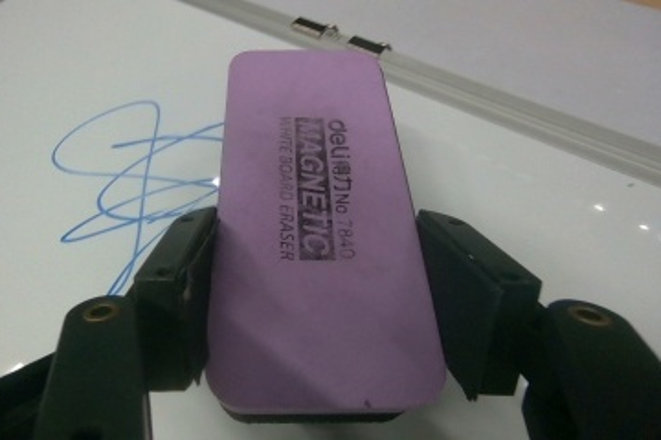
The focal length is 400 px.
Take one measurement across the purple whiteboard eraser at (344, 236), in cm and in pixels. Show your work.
True size ~ 4.7 cm
Opposite edges: (217, 236), (417, 236)
Size in pixels = 417 - 217 = 200 px
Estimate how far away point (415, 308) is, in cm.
8.5
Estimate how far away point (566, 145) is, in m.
0.16
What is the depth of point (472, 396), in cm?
7.4
